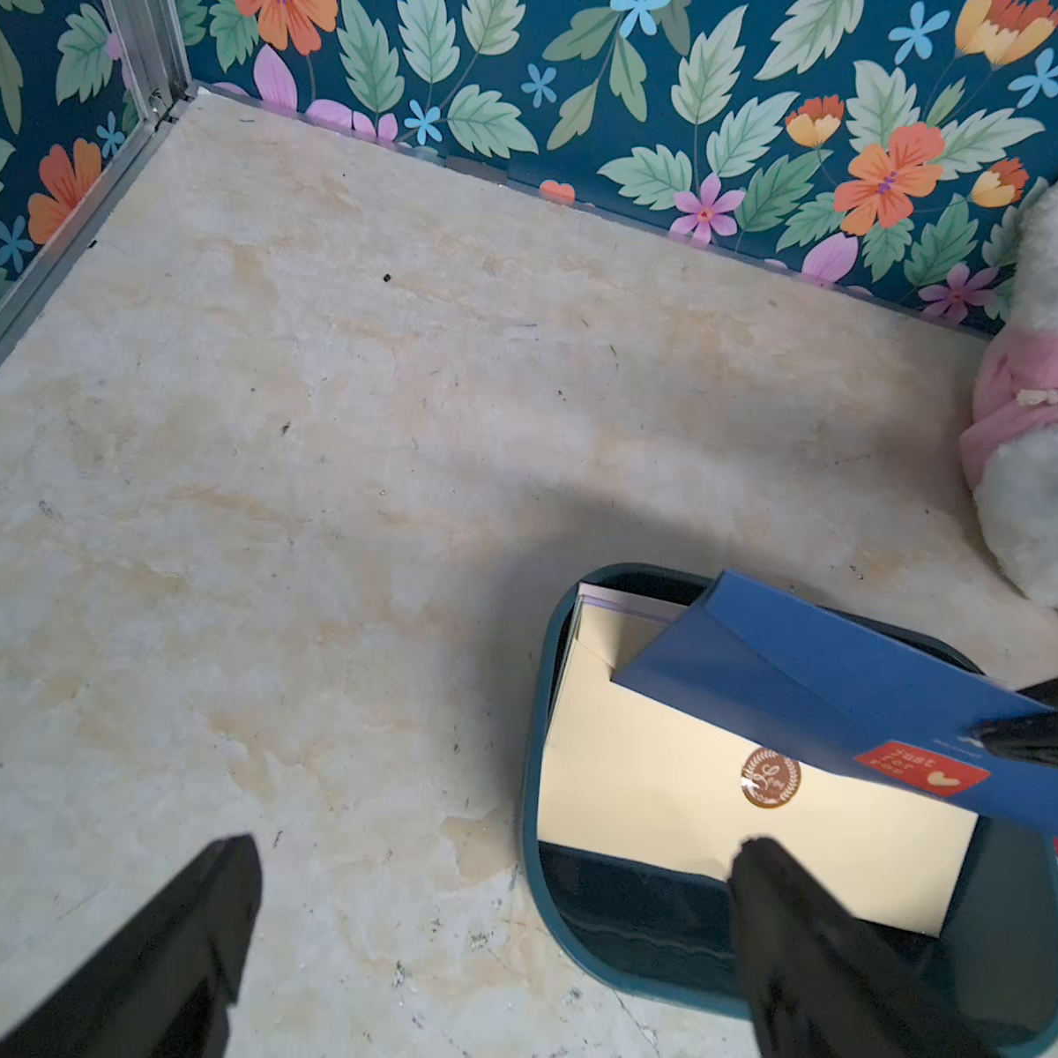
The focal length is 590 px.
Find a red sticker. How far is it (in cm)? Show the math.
Position in the image: (905, 762)
Endpoints: (870, 751), (972, 786)
Size in pixels = sqrt((972 - 870)^2 + (786 - 751)^2) = 108 px
True size: about 3.9 cm
Depth = focal length * true size / size in pixels = 590 * 3.9 / 108 = 21.3 cm
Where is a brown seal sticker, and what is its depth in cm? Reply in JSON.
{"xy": [770, 780], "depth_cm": 27.8}
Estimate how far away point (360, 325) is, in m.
0.409
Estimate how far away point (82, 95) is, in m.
0.435
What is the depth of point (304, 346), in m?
0.392
